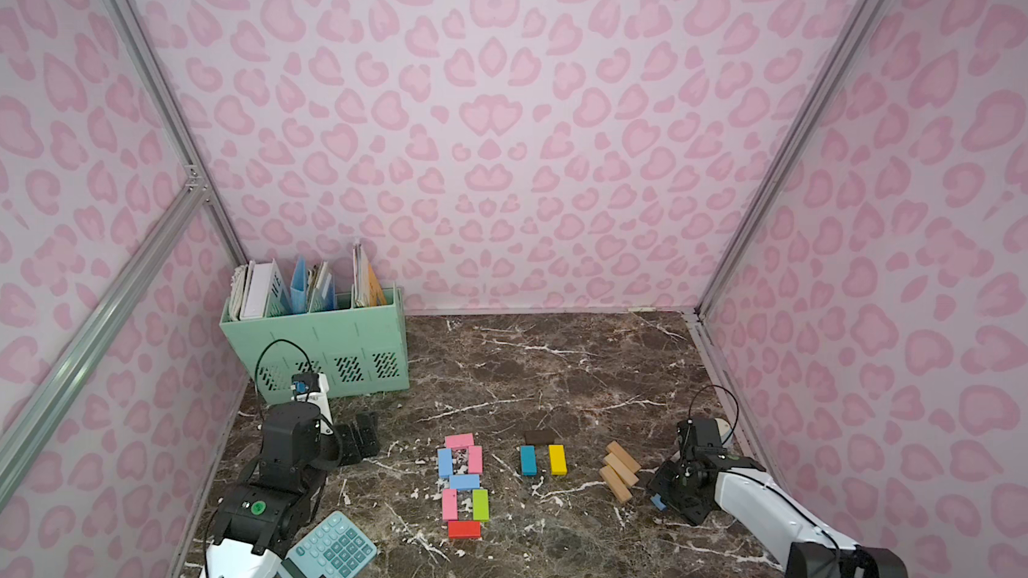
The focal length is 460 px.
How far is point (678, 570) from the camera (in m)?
0.82
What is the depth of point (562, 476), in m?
0.94
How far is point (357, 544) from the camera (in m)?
0.84
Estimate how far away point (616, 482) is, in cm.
91.7
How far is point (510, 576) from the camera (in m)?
0.82
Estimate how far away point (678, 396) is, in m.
1.06
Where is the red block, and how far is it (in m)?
(460, 529), 0.867 m
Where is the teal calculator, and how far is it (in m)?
(329, 557), 0.820 m
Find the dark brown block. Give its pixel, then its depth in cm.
(533, 436), 99.3 cm
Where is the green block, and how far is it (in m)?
(480, 498), 0.903 m
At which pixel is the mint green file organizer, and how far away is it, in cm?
(361, 349), 95.4 cm
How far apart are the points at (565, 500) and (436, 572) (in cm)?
28.5
